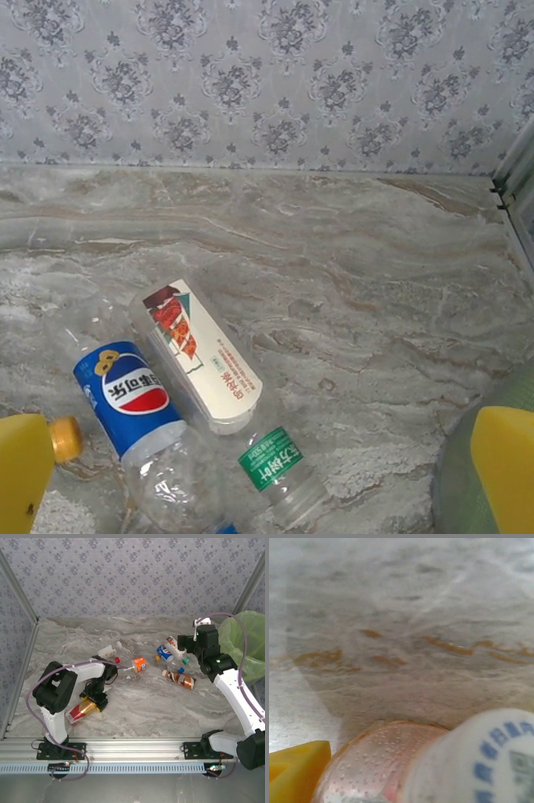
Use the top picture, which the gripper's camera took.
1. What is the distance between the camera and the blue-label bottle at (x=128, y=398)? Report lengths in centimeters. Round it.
It's roughly 30 cm from the lens.
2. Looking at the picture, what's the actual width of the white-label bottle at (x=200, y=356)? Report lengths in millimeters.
Around 42 mm across.
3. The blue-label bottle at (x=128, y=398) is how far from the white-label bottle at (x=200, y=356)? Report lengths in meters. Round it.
Looks like 0.06 m.
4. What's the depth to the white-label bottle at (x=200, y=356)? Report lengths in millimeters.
It's about 322 mm away.
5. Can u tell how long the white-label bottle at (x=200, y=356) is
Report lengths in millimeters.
123 mm.
